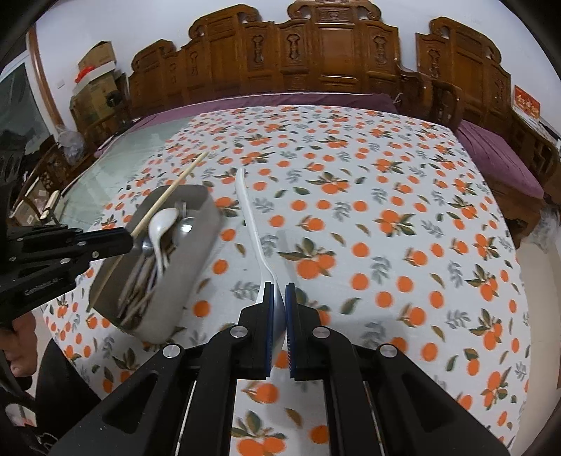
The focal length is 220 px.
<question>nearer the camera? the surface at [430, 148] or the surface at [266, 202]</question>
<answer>surface at [266, 202]</answer>
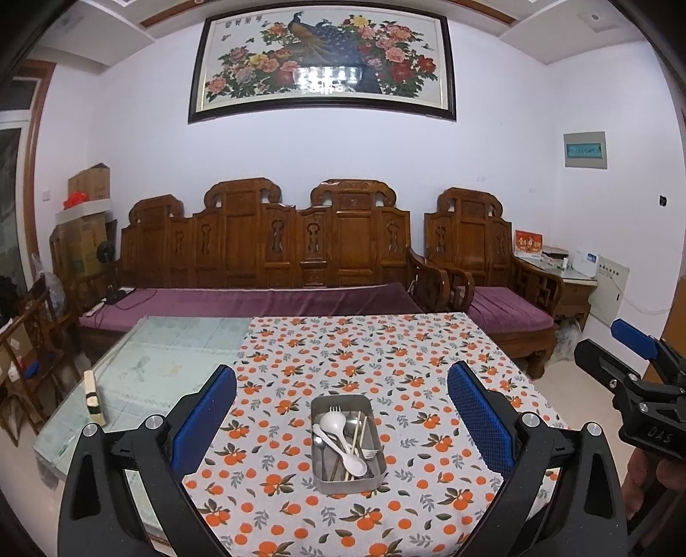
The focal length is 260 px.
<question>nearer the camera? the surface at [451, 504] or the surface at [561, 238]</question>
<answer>surface at [451, 504]</answer>
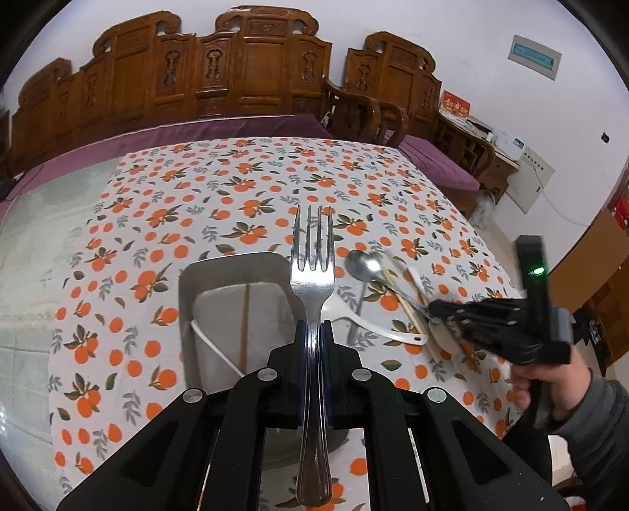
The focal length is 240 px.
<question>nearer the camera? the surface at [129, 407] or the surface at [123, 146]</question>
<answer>surface at [129, 407]</answer>
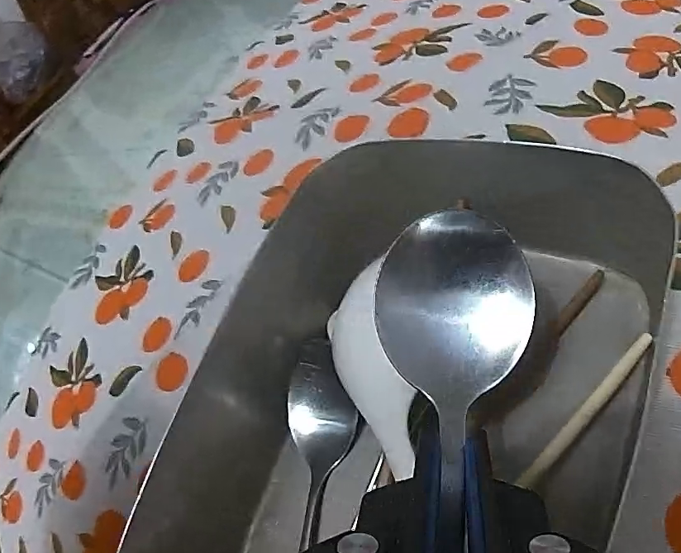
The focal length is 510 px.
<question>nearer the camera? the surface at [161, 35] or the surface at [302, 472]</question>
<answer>surface at [302, 472]</answer>
